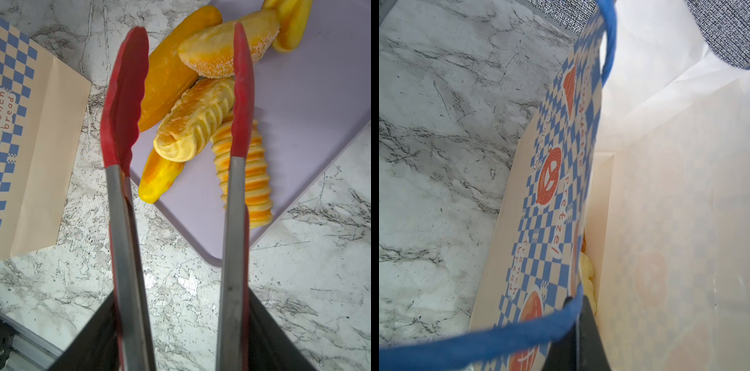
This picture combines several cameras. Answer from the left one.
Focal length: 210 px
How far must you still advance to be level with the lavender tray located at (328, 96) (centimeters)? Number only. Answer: 22.5
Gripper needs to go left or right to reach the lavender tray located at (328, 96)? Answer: right
